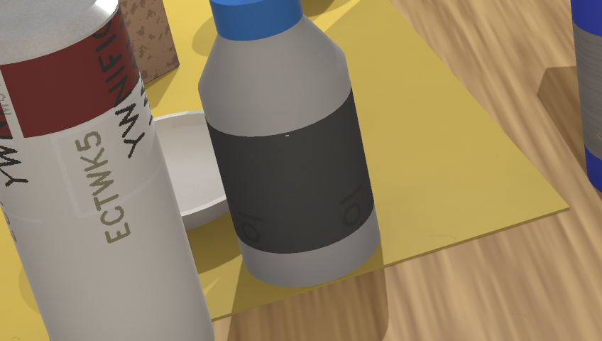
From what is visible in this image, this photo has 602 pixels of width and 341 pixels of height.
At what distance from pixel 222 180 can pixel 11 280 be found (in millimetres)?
104

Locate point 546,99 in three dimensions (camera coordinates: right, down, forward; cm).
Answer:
(10.4, -3.0, 54.9)

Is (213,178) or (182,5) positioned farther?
(182,5)

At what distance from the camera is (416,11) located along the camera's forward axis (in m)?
0.650

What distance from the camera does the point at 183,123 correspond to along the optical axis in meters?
0.557

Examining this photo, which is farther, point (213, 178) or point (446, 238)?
point (213, 178)

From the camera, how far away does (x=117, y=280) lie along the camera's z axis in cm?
39.9

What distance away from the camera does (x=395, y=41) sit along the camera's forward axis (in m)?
0.623

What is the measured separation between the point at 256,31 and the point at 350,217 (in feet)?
0.252

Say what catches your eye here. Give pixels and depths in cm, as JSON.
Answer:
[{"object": "bottle", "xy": [287, 144], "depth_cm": 43.6}]

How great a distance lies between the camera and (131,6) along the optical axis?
617 millimetres

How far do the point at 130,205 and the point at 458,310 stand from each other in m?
0.121

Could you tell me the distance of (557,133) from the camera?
0.524 m

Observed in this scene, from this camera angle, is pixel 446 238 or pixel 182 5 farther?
pixel 182 5

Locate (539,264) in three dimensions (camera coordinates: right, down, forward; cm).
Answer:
(8.3, 3.3, 45.2)

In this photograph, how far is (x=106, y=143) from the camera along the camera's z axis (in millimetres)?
380

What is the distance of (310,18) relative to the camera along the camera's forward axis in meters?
0.665

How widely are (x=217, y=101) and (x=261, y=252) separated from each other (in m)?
0.061
